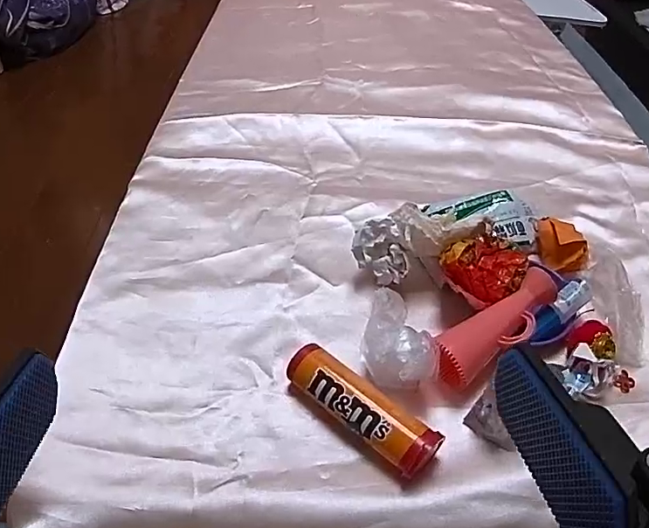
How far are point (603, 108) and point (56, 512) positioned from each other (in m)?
0.654

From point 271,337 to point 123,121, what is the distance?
114.1 centimetres

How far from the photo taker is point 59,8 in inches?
60.98

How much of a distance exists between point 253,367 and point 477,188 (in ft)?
0.843

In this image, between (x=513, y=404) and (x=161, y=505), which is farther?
(x=161, y=505)

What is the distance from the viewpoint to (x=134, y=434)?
0.295m

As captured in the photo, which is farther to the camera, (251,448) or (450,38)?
(450,38)

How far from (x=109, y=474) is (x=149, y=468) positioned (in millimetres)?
24

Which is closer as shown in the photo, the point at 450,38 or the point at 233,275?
the point at 233,275

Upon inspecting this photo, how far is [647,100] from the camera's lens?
131.8 centimetres

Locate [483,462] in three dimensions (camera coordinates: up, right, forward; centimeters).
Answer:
(-11.5, 9.2, 28.7)

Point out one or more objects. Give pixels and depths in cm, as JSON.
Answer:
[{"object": "pink satin cloth", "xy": [384, 109], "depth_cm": 54.8}, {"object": "pink cone", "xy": [489, 341], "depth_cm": 31.0}]

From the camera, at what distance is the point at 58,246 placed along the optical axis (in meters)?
0.978

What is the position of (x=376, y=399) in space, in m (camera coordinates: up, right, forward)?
(-0.075, 0.029, 0.290)

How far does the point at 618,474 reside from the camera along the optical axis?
7.3 centimetres

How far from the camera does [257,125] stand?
51.7 cm

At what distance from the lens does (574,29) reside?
1.736 m

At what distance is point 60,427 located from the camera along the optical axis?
29.3 cm
